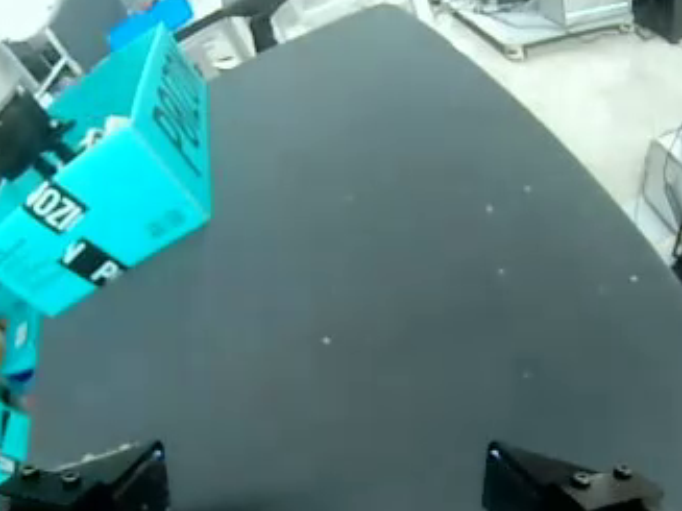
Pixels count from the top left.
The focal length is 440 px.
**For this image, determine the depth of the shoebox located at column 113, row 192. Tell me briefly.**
It's 42.4 cm away.

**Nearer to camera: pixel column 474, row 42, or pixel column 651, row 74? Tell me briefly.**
pixel column 651, row 74

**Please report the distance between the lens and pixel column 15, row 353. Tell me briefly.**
Depth: 142.2 cm.

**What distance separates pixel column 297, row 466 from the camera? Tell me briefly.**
29.1 cm from the camera.

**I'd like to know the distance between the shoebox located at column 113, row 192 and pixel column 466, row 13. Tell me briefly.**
Just about 211.0 cm.

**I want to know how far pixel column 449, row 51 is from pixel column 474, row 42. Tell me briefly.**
I get 159.5 cm.

